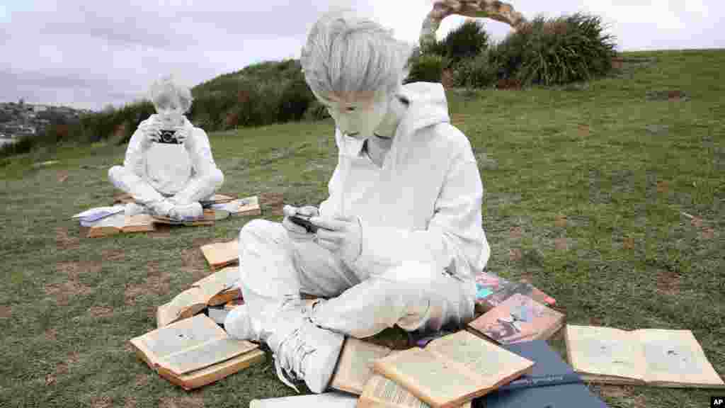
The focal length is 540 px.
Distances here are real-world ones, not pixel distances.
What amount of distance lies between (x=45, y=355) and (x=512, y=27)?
13063 millimetres

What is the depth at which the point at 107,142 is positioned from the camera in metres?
13.9

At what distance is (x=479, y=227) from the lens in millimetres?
2160

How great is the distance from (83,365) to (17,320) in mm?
791

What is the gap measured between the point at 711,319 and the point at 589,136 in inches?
180

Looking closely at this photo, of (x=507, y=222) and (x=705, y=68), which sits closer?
(x=507, y=222)

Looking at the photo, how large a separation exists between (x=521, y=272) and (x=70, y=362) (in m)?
2.45

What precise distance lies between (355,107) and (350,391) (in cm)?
101

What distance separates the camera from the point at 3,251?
13.7 ft

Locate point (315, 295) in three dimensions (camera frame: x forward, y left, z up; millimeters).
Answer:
(2525, 220, -429)

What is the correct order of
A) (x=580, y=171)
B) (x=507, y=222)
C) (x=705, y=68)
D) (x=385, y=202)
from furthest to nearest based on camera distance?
(x=705, y=68)
(x=580, y=171)
(x=507, y=222)
(x=385, y=202)

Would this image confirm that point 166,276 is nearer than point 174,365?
No

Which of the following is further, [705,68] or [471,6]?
[471,6]

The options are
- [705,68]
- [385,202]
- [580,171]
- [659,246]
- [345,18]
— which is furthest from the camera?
[705,68]

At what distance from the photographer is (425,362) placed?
6.29 feet

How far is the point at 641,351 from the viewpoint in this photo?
7.25 feet

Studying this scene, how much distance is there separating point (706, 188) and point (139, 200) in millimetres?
4937

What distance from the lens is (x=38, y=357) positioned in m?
2.39

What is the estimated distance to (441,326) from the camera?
228cm

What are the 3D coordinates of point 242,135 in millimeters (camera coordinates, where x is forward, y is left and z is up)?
(11602, 2581, 1470)

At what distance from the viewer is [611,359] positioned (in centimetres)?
216

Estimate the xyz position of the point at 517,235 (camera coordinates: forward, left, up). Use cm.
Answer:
(393, -113, -23)

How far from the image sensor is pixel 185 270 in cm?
356
